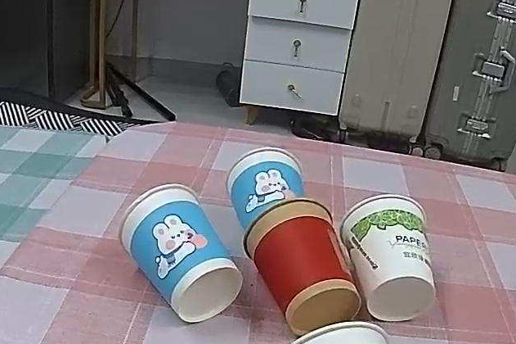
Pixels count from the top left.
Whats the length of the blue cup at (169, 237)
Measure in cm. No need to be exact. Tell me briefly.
Looks like 12 cm.

